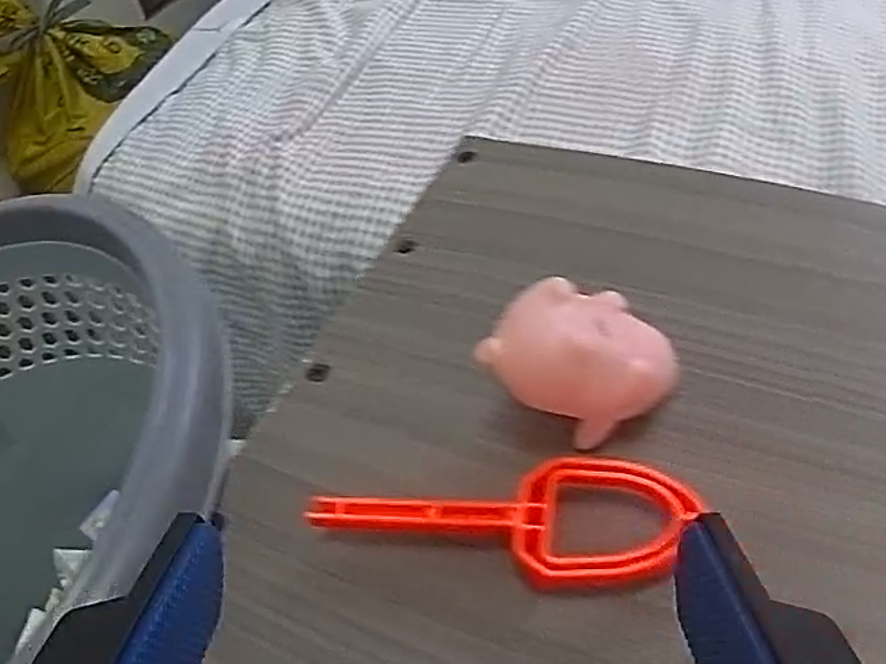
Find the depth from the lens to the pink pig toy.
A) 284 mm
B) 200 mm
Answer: B
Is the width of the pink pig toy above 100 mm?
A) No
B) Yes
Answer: A
